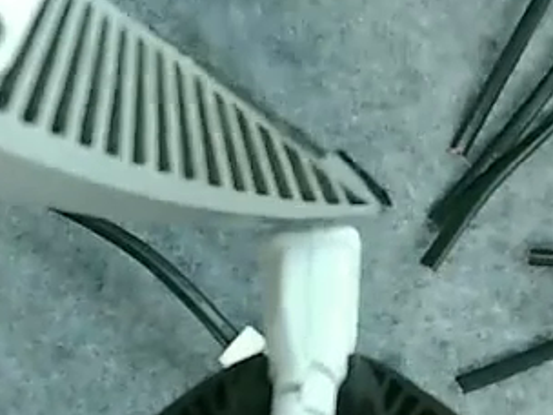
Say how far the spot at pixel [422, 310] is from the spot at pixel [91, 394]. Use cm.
8.8
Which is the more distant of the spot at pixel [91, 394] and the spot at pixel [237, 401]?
spot at pixel [91, 394]
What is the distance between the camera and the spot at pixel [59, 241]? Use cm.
22.0
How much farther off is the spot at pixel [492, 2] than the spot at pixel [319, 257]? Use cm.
11.8
